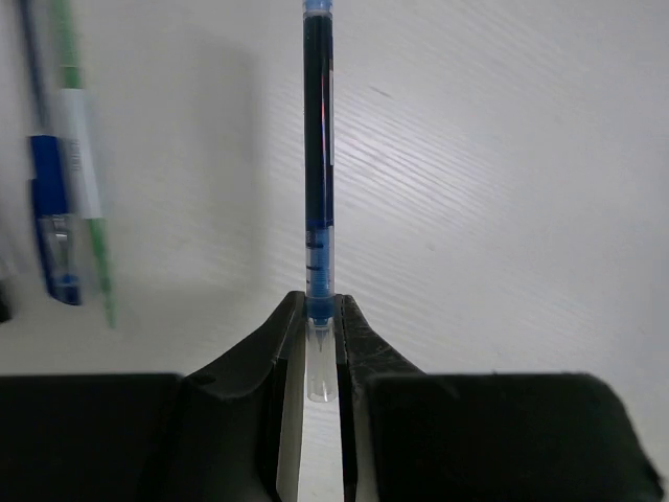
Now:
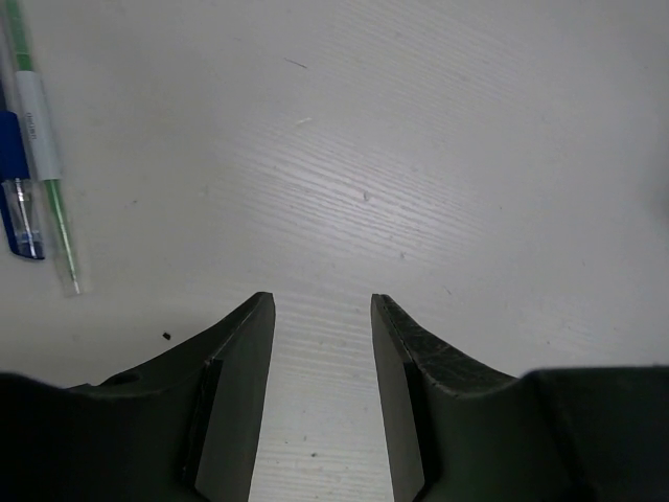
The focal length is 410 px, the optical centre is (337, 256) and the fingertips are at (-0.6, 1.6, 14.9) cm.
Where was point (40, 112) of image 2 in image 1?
[86, 139]
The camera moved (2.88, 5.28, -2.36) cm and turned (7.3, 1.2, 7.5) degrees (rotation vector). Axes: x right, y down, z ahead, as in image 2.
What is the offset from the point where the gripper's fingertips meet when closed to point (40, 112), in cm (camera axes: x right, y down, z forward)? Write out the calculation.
In image 1: (86, 139)
Lens distortion: small
Without the rotation = (86, 139) rotated by (-7.3, -1.2, -7.5) degrees = (70, 226)
Shift in y = 226 - 112 = 114 px
Pixels from centre = 226 - 256 = -30 px
Depth = (focal length × move down - pixels from centre × move ahead) / shift = (410 × 5.28 - (-30) × (-2.36)) / 114 = (2164.8 - 70.8) / 114 = 2094 / 114 = 18.4 cm
Right of the camera ≈ -13.5 cm
Down from the camera ≈ -6.5 cm
From the fingertips = (right, down, depth) - fingertips = (-13.5, -6.5, 18.4) - (-0.6, 1.6, 14.9) = (-12.9, -8.1, 3.5) cm
Would the fingertips close on that exact spot? no
